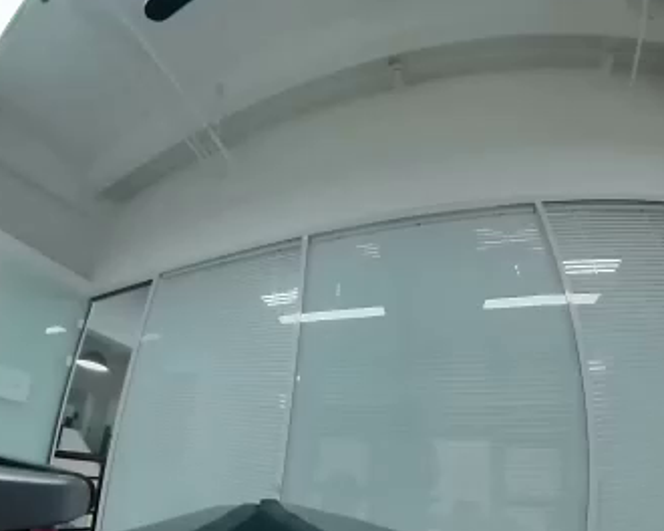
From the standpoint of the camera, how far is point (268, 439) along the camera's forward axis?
3.332ft

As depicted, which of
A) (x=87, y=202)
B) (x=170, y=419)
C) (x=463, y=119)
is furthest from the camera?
(x=87, y=202)

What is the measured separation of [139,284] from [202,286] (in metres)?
0.633

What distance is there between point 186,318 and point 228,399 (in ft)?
1.896

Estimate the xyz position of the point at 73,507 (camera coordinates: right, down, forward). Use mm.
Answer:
(-125, 113, 82)

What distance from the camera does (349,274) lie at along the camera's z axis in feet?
4.492

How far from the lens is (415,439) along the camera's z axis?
2.977ft

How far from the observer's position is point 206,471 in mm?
978

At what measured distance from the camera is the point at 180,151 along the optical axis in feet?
7.874

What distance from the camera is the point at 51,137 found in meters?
1.971

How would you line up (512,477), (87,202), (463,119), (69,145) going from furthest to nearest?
(87,202)
(69,145)
(463,119)
(512,477)

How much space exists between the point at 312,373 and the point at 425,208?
889 millimetres

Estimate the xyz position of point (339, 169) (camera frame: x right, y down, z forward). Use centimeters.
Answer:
(4.8, -53.9, 178.6)

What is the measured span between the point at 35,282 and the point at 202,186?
1490 mm

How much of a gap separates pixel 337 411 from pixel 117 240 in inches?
94.10

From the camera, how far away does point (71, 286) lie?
6.267 feet

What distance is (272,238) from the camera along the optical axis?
1615mm

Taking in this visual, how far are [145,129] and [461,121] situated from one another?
2.129m

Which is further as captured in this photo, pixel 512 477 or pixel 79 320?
pixel 79 320

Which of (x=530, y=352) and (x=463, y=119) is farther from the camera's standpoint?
(x=463, y=119)

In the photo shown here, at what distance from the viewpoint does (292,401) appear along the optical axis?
42.81 inches

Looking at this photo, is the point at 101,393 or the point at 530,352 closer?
the point at 530,352

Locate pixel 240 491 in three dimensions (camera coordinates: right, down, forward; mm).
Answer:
(-322, 853, 905)
